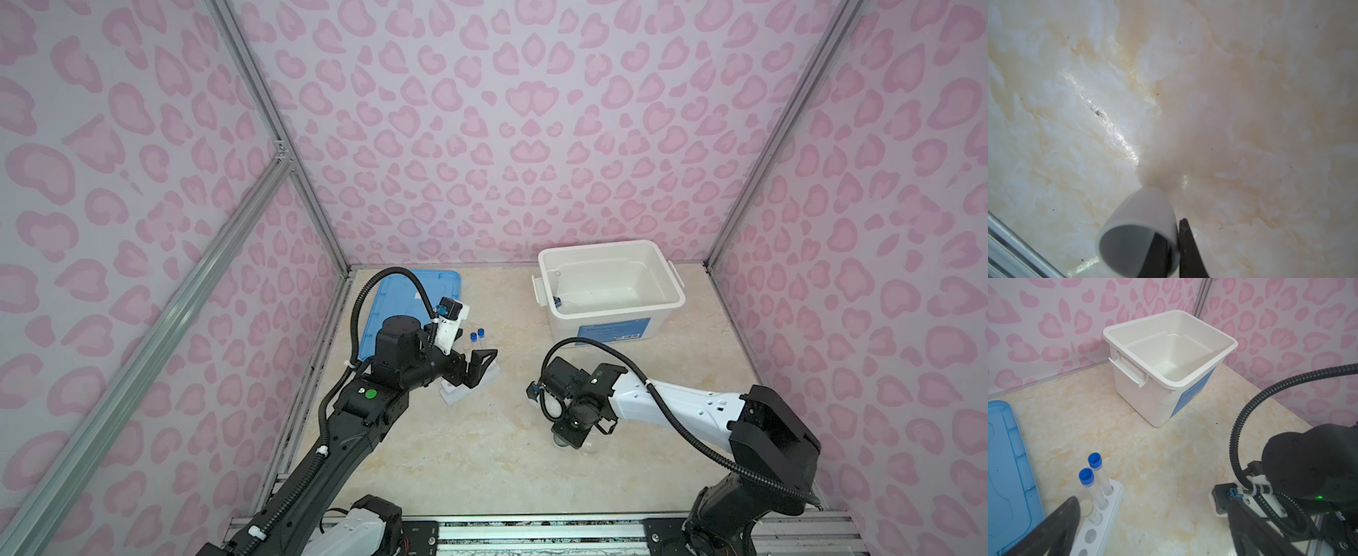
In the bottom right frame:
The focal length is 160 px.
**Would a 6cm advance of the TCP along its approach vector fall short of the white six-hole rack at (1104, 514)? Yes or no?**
yes

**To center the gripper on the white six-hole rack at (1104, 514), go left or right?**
left

